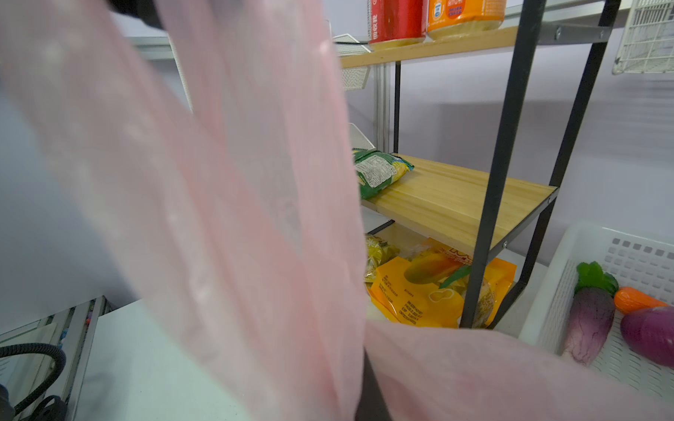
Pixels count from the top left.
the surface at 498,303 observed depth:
35.2 centimeters
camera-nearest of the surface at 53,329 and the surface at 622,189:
the surface at 622,189
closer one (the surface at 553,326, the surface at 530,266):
the surface at 553,326
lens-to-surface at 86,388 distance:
34.7 centimeters
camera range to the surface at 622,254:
36.1 centimeters
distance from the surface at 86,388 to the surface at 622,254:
77.7 centimeters
